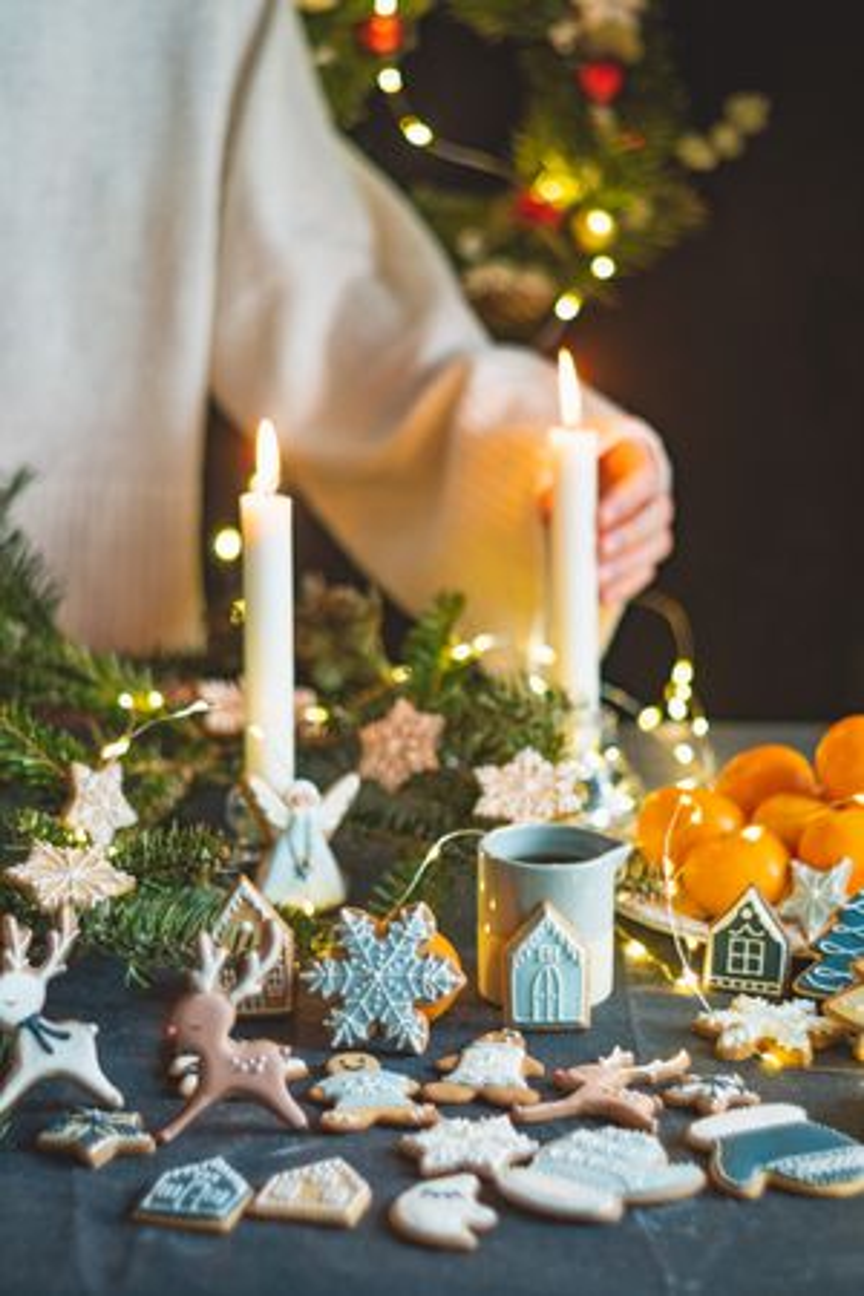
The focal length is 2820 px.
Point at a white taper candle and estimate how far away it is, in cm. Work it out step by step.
Pixel: (269, 617)
Endpoints: (266, 421), (275, 790)
Apparent size = √((275 − 266)² + (790 − 421)²) = 369 px
True size ≈ 16.5 cm
Depth = focal length × true size ÷ apparent size = 2820 × 16.5 ÷ 369 = 126.1 cm
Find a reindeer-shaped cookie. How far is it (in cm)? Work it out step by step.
Pixel: (223, 1049)
Endpoints: (205, 934), (237, 1095)
Apparent size = √((237 − 205)² + (1095 − 934)²) = 164 px
True size ≈ 6.4 cm
Depth = focal length × true size ÷ apparent size = 2820 × 6.4 ÷ 164 = 110.0 cm
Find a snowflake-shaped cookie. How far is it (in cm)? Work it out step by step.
Pixel: (384, 980)
Endpoints: (341, 1046), (424, 905)
Apparent size = √((424 − 341)² + (1046 − 905)²) = 164 px
True size ≈ 6.7 cm
Depth = focal length × true size ÷ apparent size = 2820 × 6.7 ÷ 164 = 115.2 cm
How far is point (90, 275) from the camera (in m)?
1.74
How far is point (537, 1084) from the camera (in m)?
1.13
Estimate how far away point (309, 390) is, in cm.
171.6
